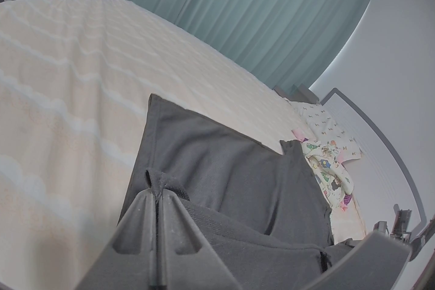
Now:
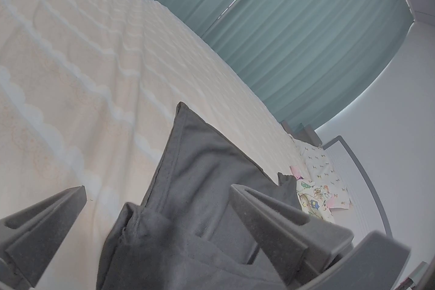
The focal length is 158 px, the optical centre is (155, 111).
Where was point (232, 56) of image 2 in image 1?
[210, 33]
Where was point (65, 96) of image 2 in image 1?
[19, 120]
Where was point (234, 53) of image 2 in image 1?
[212, 30]
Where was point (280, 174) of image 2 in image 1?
[282, 141]
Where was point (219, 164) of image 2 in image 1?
[208, 150]
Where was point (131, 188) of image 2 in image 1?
[106, 202]
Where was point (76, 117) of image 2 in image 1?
[32, 140]
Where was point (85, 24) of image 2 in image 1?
[38, 39]
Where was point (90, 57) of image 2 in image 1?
[43, 72]
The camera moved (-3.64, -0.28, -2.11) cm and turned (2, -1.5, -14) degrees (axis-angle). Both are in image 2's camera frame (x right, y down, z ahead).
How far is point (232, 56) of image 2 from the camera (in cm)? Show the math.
Match in image 1: (210, 33)
Lens distortion: too large to triangulate
Depth: about 138.2 cm
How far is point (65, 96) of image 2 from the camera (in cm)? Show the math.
Match in image 1: (19, 120)
Lens distortion: too large to triangulate
Depth: about 15.0 cm
